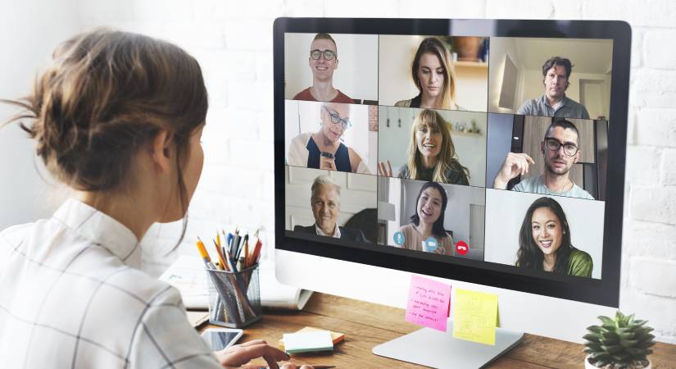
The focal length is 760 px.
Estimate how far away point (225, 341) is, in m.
1.349
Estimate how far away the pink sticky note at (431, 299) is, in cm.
123.7
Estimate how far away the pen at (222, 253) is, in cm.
140.9
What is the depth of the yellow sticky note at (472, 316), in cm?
119.8
